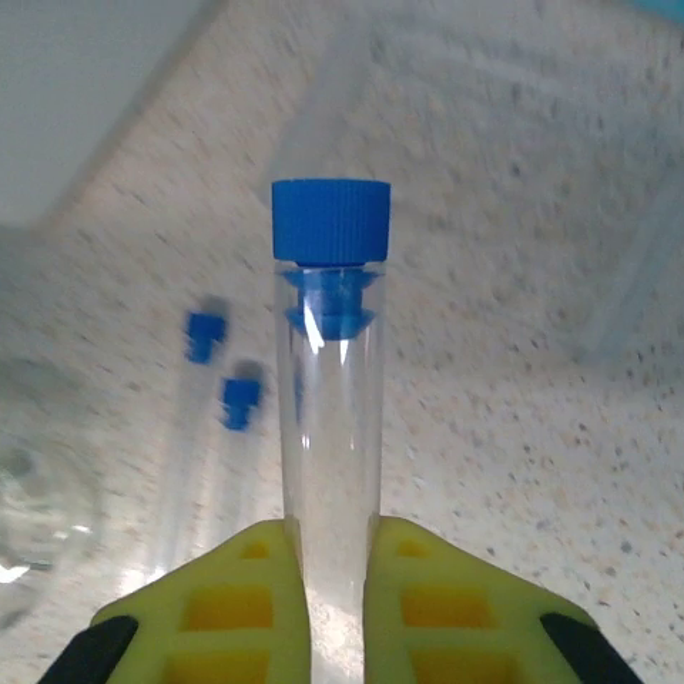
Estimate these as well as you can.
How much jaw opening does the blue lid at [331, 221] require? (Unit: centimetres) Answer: Looks like 1.0 centimetres.
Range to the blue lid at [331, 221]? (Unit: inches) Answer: 2.6 inches from the camera.
